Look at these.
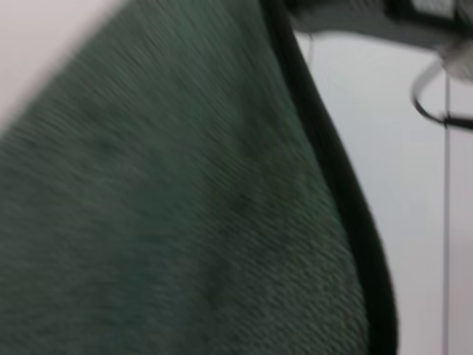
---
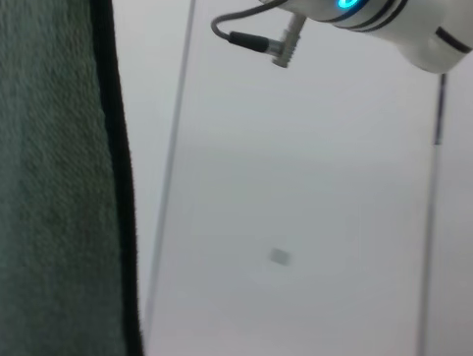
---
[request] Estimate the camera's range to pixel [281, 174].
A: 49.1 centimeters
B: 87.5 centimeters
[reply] B
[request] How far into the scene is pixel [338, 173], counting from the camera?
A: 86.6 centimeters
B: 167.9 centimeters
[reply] A
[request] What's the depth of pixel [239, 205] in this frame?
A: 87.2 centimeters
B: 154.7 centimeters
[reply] A
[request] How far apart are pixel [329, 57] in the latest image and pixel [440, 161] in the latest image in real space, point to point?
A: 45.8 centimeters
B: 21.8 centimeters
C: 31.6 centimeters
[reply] B
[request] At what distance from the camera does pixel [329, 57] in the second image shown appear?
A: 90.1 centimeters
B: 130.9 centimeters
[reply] A
